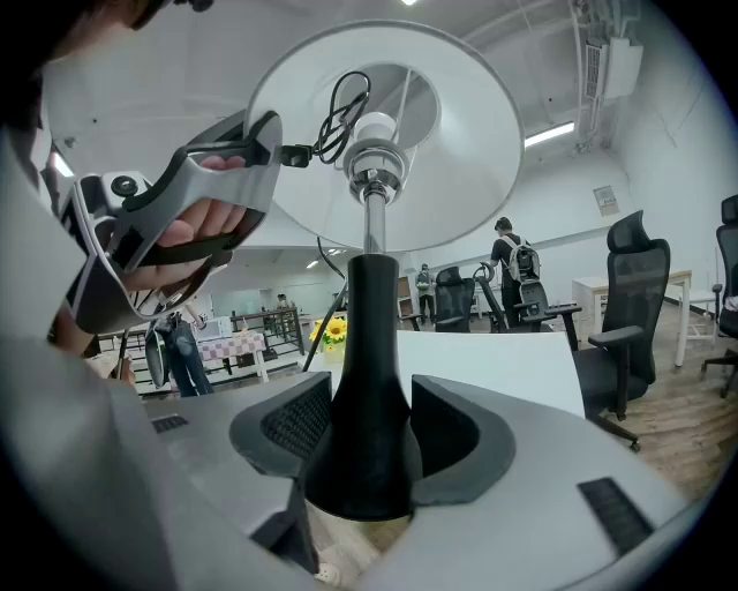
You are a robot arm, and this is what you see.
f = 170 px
Please determine whether point <462, 260> is closer to the camera than point <358, 315>.
No
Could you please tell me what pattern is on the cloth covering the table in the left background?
The cloth has a checkered pattern in pinkish and white tones.
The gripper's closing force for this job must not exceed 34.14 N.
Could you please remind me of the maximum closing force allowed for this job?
The maximum closing force allowed is 34.14 N.
Given point <427, 299> and point <284, 234>, return the one closer to the camera.
Point <284, 234>
From where this photo was taken, how far away is the black flared stem @ <367, 371> (m)?
About 0.09 m
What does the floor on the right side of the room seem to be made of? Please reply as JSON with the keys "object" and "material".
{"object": "floor", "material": "wood or wood-look planks"}
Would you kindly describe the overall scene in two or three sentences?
A gripper's two jaws are positioned around the black base of a lamp with a wide white shade, and a hand holds a grey handle at the left. Behind it is a large indoor room with white walls, a pale table, yellow flowers and several black office chairs. A few people are standing in the background, one of them wearing a backpack.
Can you see whether point <283, 275> or point <450, 300> is farther from the camera?
Point <283, 275>
